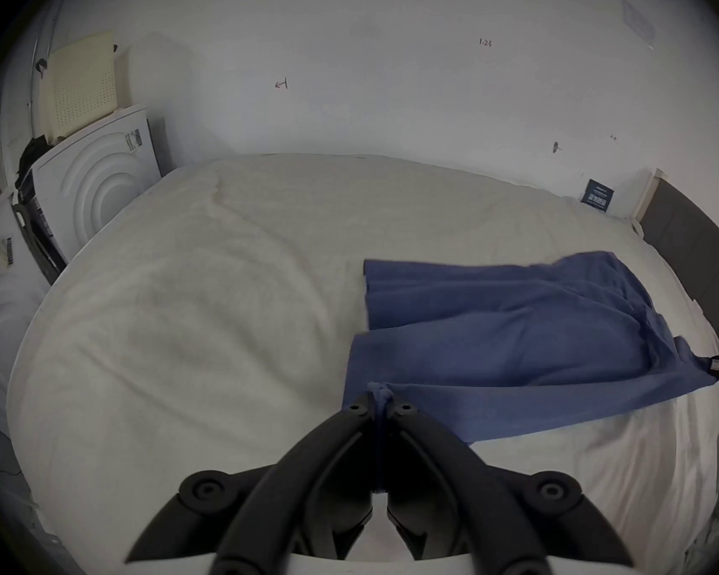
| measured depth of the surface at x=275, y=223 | 37.6 centimetres |
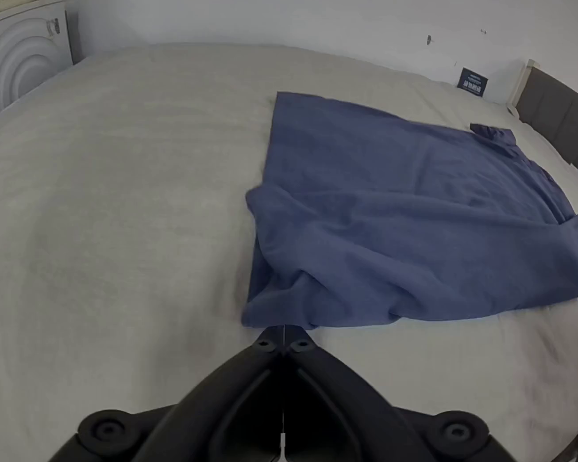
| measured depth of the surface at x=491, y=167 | 34.0 centimetres |
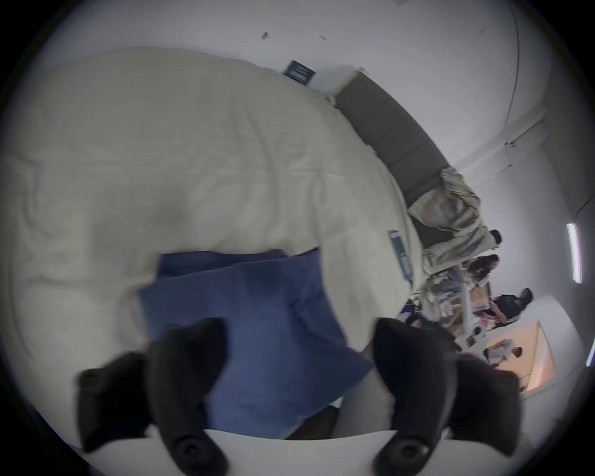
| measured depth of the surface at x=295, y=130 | 41.6 centimetres |
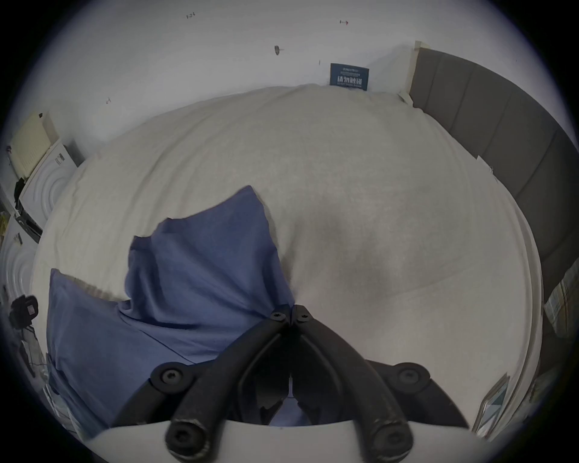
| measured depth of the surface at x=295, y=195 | 18.5 centimetres |
